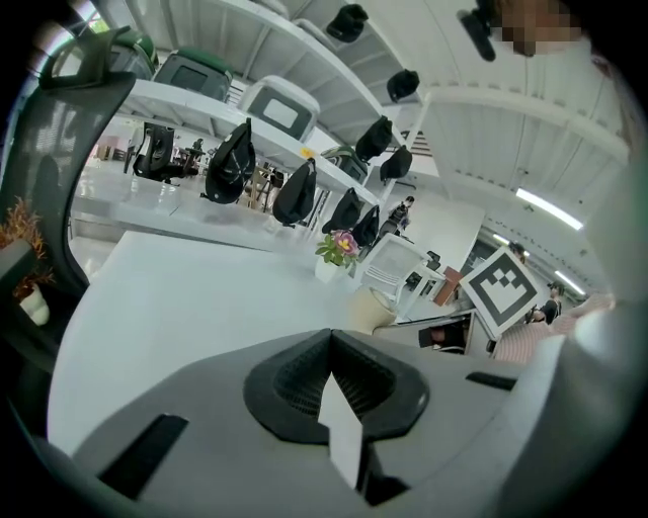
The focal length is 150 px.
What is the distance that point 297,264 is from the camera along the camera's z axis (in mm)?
466

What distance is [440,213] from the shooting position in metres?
3.447

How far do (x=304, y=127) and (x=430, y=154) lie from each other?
158.37 inches

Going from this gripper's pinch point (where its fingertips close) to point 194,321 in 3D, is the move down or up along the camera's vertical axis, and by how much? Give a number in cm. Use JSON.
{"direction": "down", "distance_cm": 3.1}

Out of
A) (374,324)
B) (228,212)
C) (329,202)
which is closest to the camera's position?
(374,324)

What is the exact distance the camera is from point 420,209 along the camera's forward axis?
3.749 meters

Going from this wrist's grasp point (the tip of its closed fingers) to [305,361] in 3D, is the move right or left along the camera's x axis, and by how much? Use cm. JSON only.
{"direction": "left", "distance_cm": 2.0}

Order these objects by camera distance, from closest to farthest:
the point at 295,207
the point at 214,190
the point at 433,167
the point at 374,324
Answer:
the point at 374,324 < the point at 214,190 < the point at 295,207 < the point at 433,167

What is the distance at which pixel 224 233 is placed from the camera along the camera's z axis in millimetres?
500

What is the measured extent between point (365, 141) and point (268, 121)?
1.385ft

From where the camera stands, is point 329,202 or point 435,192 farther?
point 435,192

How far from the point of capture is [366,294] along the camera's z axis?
0.681 ft

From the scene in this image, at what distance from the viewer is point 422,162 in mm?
3010

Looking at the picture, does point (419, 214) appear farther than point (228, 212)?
Yes

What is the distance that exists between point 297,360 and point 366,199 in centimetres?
87.8

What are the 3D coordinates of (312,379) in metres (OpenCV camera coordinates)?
(-0.009, 0.078, 0.081)

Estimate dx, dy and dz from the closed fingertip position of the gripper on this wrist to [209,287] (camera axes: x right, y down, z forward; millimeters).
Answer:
(-206, -2, 107)

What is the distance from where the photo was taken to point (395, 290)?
4.087 ft

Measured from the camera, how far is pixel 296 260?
48.8 cm

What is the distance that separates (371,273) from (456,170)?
127.60 inches

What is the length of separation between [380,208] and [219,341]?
3.256 feet

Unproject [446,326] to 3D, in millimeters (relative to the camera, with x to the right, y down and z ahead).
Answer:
(122, 71, 126)

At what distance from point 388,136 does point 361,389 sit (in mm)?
860

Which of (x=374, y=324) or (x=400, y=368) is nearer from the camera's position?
(x=400, y=368)

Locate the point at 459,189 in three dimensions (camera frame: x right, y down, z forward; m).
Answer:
(3.198, -1.640, 2.836)

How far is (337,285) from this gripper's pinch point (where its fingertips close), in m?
0.346

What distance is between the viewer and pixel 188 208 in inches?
19.43
